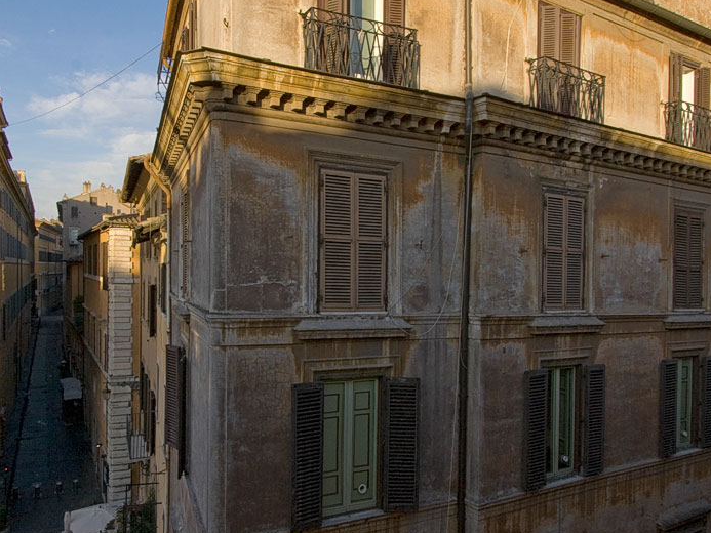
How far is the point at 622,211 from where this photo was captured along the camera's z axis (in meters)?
10.5

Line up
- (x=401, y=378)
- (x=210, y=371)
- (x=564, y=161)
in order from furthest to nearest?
1. (x=564, y=161)
2. (x=401, y=378)
3. (x=210, y=371)

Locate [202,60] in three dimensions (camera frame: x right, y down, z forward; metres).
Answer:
(-1.81, -2.43, 6.13)

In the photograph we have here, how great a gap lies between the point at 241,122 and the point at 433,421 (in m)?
5.22

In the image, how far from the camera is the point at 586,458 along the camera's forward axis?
32.1 feet

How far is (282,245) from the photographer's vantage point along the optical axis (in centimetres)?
707

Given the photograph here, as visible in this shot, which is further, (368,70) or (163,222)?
(163,222)

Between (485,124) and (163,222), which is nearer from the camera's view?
(485,124)

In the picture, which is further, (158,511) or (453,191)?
(158,511)

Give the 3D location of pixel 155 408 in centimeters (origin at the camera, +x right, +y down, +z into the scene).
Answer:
(-618, 439, 1595)

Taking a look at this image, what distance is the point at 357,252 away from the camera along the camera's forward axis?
770cm

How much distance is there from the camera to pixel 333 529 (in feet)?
24.3

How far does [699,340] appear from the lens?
1202 cm

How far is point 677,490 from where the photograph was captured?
11.5 metres

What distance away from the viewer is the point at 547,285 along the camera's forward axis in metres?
9.38

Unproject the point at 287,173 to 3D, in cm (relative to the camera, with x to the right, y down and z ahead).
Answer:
(-92, -124, 707)

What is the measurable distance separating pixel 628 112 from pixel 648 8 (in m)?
1.92

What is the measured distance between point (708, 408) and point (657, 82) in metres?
6.92

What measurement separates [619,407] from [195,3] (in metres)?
10.7

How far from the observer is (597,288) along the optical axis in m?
10.1

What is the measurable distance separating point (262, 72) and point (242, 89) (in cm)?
32

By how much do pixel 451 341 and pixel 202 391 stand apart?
152 inches

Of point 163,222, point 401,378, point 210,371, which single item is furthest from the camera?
point 163,222
